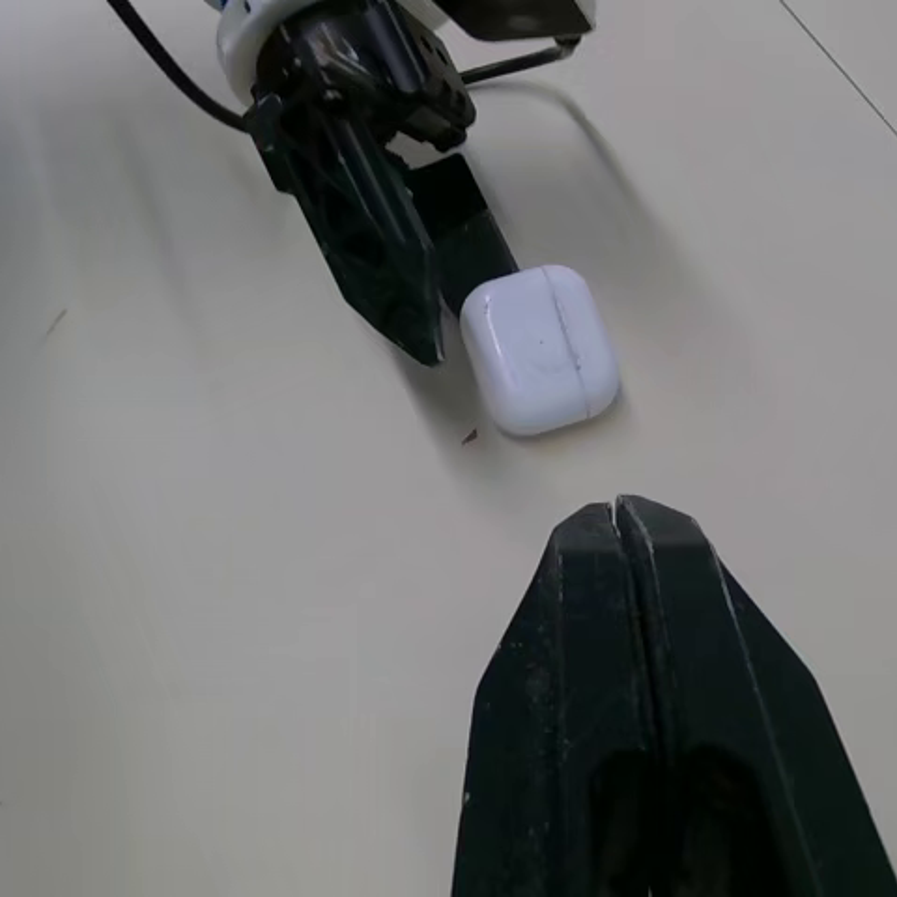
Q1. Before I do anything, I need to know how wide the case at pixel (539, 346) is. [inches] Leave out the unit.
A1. 1.7

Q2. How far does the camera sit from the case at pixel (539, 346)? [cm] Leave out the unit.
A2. 23.2

